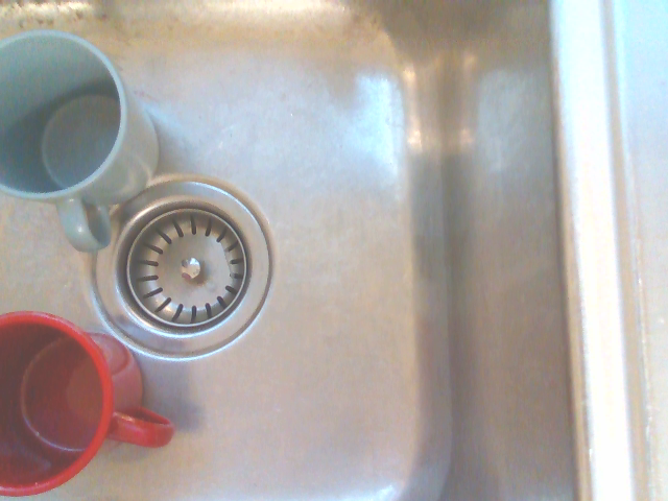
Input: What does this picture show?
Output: Two mugs, one red and one grayish, lie on their sides in a metal sink next to the drain.
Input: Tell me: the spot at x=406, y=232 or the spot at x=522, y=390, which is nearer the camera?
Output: spot at x=522, y=390
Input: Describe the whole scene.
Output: The view looks down into a stainless steel sink with a round slotted strainer in its drain. On the left, a pale gray-green mug is above and a red mug is below, both partly cut off by the edge of the photo. The rest of the basin is empty, and the sink's rim runs down the right side.
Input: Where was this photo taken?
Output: inside a stainless steel sink
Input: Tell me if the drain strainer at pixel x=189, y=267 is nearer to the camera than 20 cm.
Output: Nope
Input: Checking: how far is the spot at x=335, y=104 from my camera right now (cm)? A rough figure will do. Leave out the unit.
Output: 41
